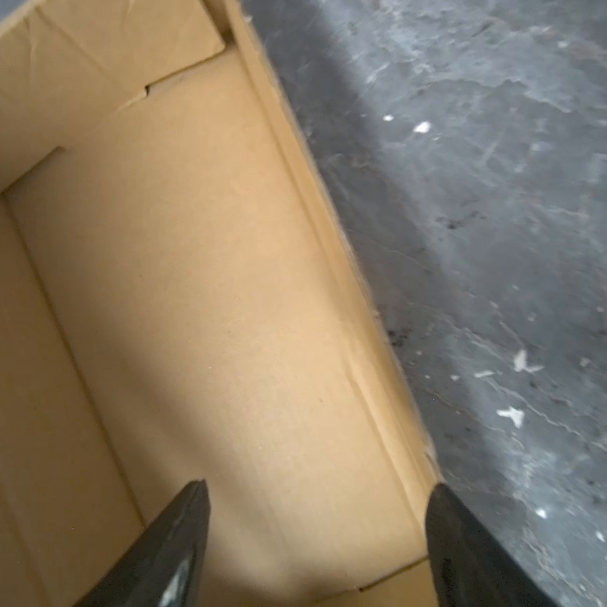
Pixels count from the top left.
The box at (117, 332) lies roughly 152 mm from the fingertips.
